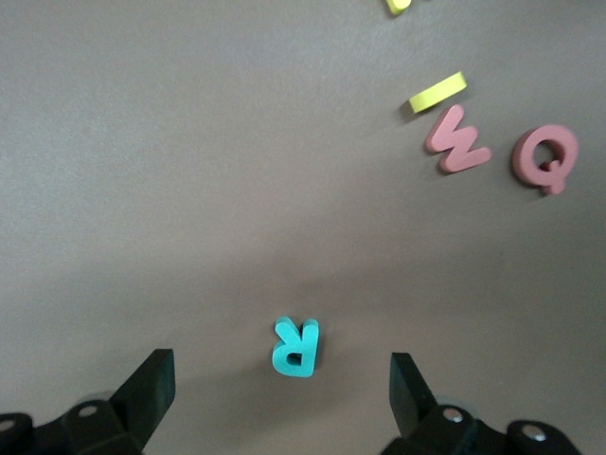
**Question:** How far back from the lens is the spot at pixel (x=543, y=358) in m? Tell me briefly.
**Answer:** 0.231 m, roughly.

**Question:** How far is the spot at pixel (x=170, y=329) from me, looking through this camera in m? Tell me briefly.
**Answer:** 0.215 m or so.

**Question:** From where this photo was taken, how far away is the spot at pixel (x=469, y=321) in m? Tell me briefly.
**Answer:** That's 0.223 m.

**Question:** what's the real distance the spot at pixel (x=132, y=197) to the spot at pixel (x=363, y=40)
Measure in m. Tell me briefly.
**Answer:** Roughly 0.149 m in a straight line.

